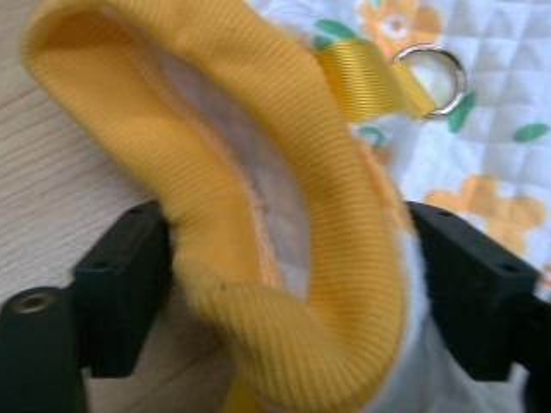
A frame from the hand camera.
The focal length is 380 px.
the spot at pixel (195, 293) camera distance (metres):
0.070
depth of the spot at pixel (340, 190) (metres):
0.071
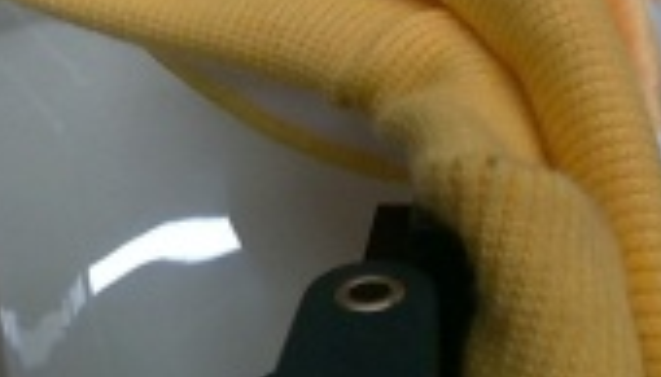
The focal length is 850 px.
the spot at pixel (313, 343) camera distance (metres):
0.070
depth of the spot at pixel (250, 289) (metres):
0.219
